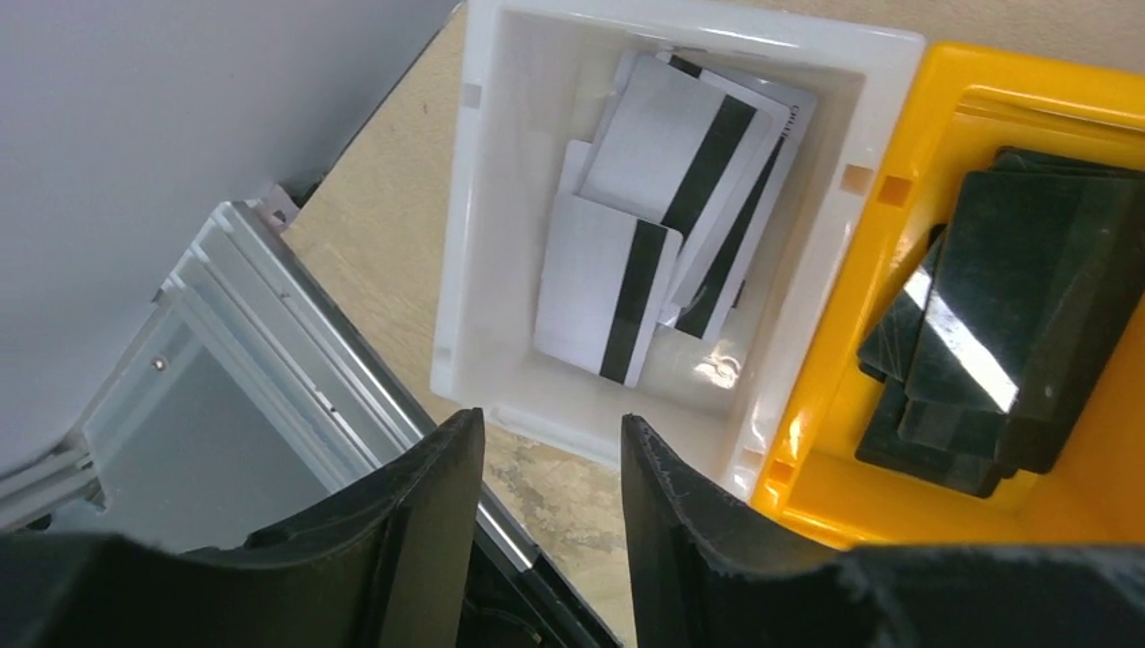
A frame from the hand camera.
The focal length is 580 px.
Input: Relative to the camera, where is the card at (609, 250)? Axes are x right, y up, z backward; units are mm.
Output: (12, 33, -242)
